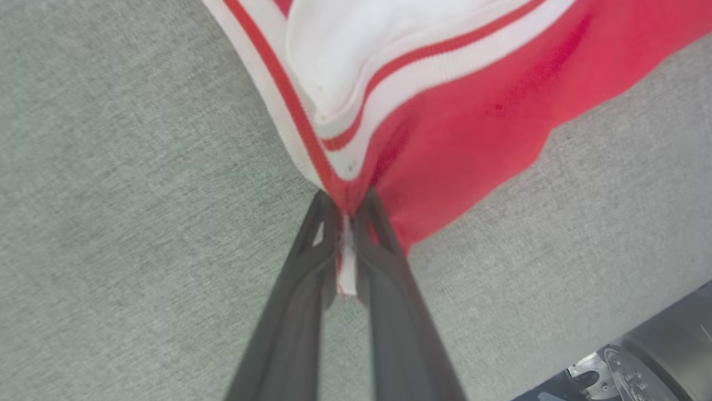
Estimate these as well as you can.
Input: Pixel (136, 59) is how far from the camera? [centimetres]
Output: It's about 11.5 cm away.
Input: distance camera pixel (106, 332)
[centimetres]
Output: It's roughly 14.4 cm from the lens.
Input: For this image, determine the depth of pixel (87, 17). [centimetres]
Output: I'd estimate 11.1 cm.
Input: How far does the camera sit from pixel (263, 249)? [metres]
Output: The depth is 0.139 m.
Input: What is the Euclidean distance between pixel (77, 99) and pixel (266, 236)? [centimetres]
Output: Roughly 7.7 cm.
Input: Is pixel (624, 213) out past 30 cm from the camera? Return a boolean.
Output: False
